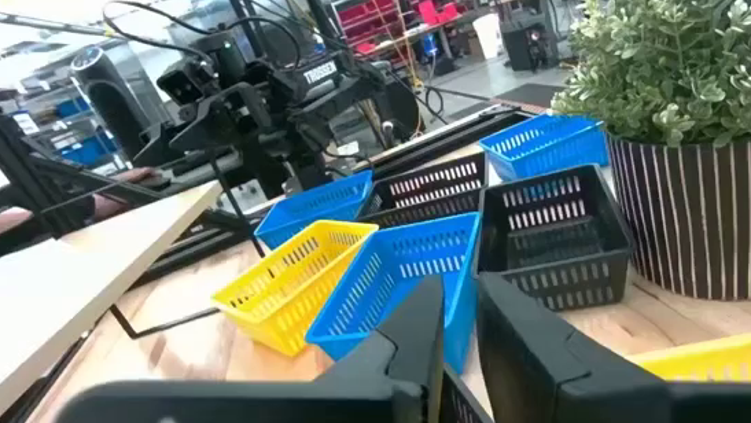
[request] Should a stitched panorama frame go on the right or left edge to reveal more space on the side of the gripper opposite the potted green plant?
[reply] left
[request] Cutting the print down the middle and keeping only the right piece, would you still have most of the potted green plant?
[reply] yes
